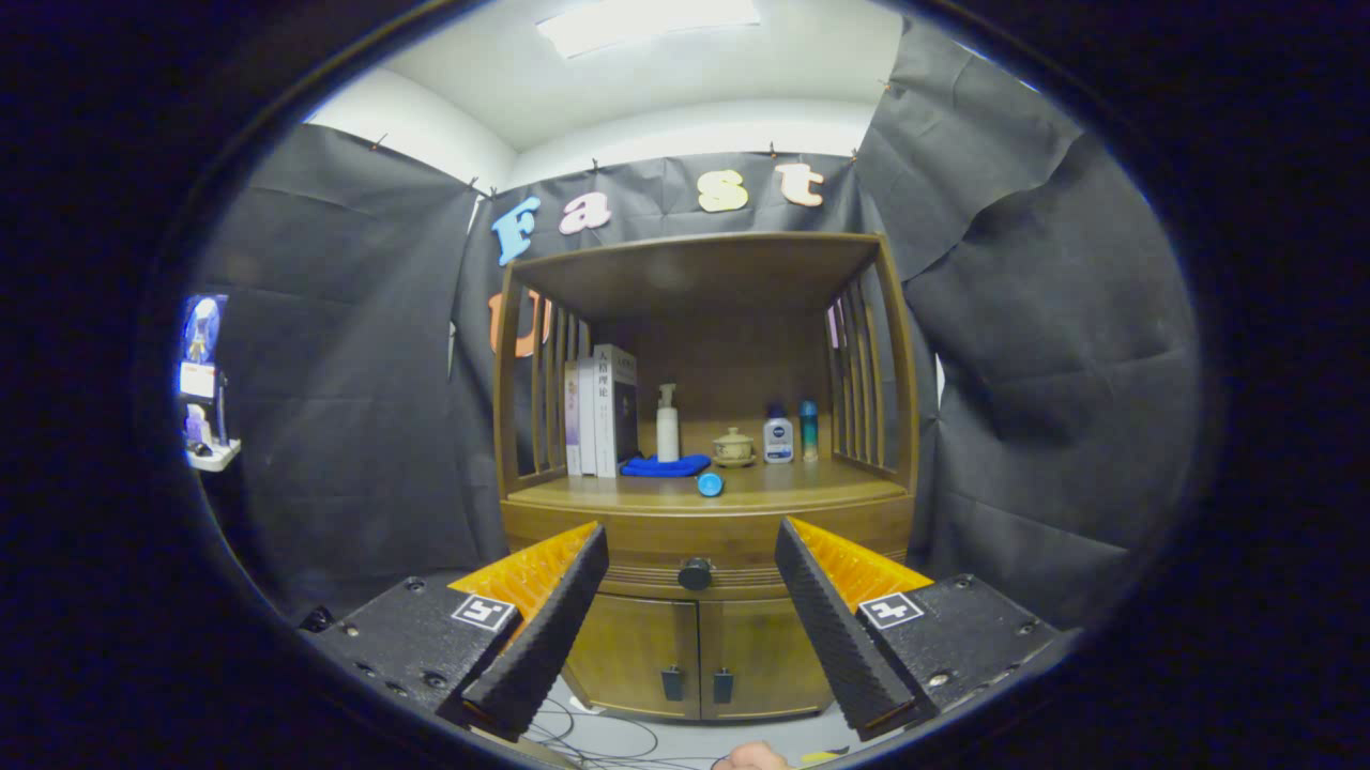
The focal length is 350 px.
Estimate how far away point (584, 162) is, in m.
1.50
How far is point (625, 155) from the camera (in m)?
1.44
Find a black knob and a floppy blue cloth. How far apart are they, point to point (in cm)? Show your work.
Black knob: pixel (697, 579), depth: about 35.0 cm
Floppy blue cloth: pixel (691, 463), depth: about 62.1 cm
Difference in the image plane: about 10.2 cm
Depth difference = 62.1 - 35.0 = 27.1 cm
Total distance = sqrt(difference in the image plane^2 + depth difference^2) = sqrt(10.2^2 + 27.1^2) = 29.0 cm
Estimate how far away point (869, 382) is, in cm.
50.3
